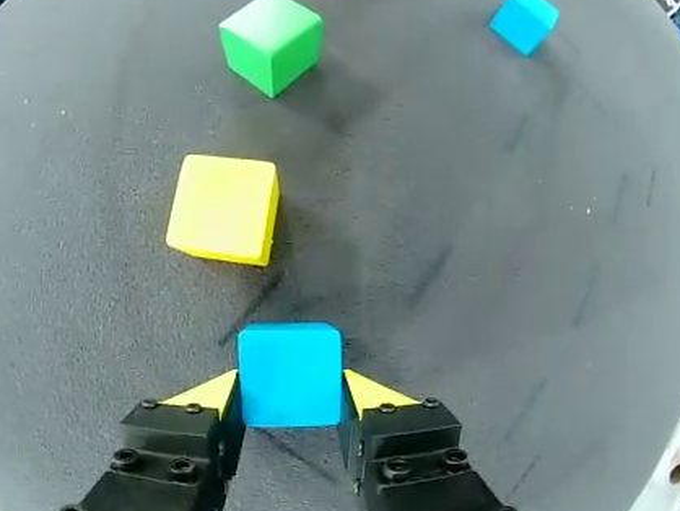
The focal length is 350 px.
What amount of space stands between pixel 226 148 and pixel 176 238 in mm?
53

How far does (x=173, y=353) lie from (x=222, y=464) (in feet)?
0.203

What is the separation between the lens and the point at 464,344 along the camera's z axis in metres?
0.130

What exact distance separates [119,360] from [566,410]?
20.8cm

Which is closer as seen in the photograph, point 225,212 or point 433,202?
point 225,212

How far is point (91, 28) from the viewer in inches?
5.02

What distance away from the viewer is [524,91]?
0.152m

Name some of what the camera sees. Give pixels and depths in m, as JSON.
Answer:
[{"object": "yellow cube", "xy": [225, 209], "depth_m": 0.095}, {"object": "light blue cube", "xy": [290, 362], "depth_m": 0.092}]

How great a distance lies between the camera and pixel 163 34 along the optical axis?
5.19 inches

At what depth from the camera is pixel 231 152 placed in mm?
129

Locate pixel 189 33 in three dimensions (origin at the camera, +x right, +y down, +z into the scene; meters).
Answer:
(-0.072, -0.112, 0.133)

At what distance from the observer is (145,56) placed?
12.9 centimetres

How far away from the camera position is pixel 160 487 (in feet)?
0.160

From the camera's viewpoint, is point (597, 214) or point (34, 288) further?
point (597, 214)

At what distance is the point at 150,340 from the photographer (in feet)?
0.380

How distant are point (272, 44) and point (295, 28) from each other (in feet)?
0.038

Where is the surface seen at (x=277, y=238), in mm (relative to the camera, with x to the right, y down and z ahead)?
(-23, -6, 127)

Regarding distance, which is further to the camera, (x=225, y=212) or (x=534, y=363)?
(x=534, y=363)
